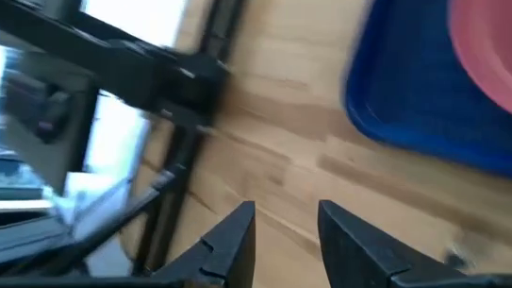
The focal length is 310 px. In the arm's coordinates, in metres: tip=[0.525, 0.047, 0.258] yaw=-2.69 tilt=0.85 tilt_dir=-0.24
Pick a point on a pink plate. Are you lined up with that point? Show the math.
Pink plate: pixel (503, 19)
Spot straight below the gripper: (445, 207)
Gap right in the image ≈ 0.062 m
Gap up in the image ≈ 0.171 m
Image right, in the arm's axes = (cos(yaw), sin(yaw)) = (cos(-2.69), sin(-2.69)) = (-0.900, -0.436)
Image up, in the arm's axes = (-sin(yaw), cos(yaw)) = (0.436, -0.900)
Move = gap right · image right + gap up · image up = 0.062 · (-0.900, -0.436) + 0.171 · (0.436, -0.900) = (0.019, -0.181) m
Goal = tip + move = (0.525, 0.047) + (0.019, -0.181) = (0.544, -0.134) m
Length of the move = √(0.019² + (-0.181)²) = 0.182 m
Lined up (within 0.02 m)? 0.182 ≥ 0.02, so no
